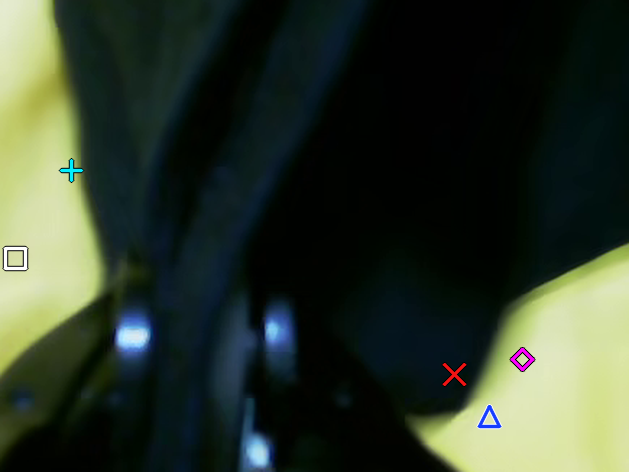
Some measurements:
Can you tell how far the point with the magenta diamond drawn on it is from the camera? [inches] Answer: 11.3
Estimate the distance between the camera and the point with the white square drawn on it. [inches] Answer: 7.3
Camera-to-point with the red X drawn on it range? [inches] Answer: 9.9
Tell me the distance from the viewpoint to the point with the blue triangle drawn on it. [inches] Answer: 10.8
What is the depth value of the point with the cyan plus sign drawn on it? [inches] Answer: 7.7
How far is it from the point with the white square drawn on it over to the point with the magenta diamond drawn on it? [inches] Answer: 7.1
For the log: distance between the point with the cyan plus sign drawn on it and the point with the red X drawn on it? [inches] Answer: 5.2
